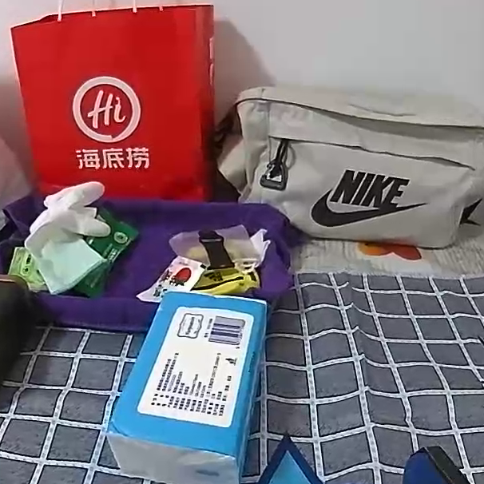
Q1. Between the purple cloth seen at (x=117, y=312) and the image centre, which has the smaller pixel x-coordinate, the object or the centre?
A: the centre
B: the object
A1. B: the object

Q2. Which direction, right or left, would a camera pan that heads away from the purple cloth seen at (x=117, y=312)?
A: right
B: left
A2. A: right

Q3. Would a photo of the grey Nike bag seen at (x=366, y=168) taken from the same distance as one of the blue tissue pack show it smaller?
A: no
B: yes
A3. A: no

